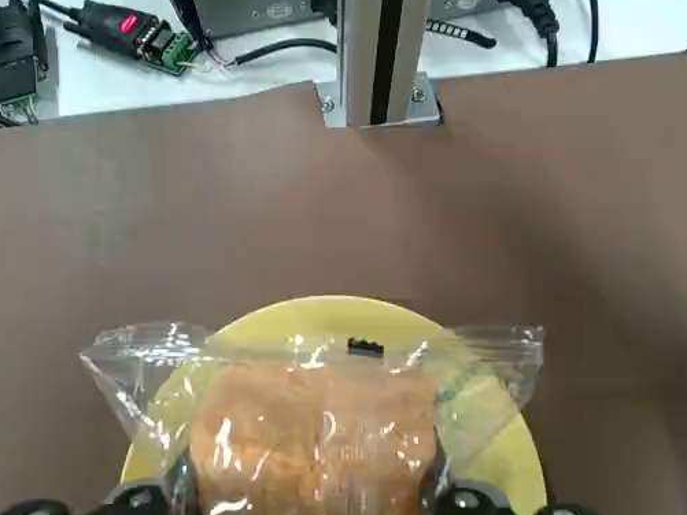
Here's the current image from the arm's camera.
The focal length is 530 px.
Checking: how far is the surface at (15, 441) from my camera right now? I need it in mm. A rough figure will do. Just the number. 253
I want to know how far the surface at (431, 280) is from the surface at (132, 302). I need it in mm. A rough figure will do. Just the number. 162
I'd like the distance from the camera to the yellow plate near (510, 440). I need it in mm. A rough figure will do. Just the number. 241
Find the distance between the pack near (320, 440) and the camera. I need it in mm. A rough figure will do. Just the number. 123
From this vantage point, how far off is the surface at (261, 360)? I need it in mm. A rough figure will do. Just the number. 142
How far does the surface at (642, 65) lie from the point of view of this shot? I need it in mm. A rough figure will do. Just the number. 367
Find the distance between the surface at (409, 281) and the camera. I need it in mm. A rough figure will do. Just the number. 293
Is the surface at (604, 459) more distant from the camera than 580 millimetres? Answer yes or no. no
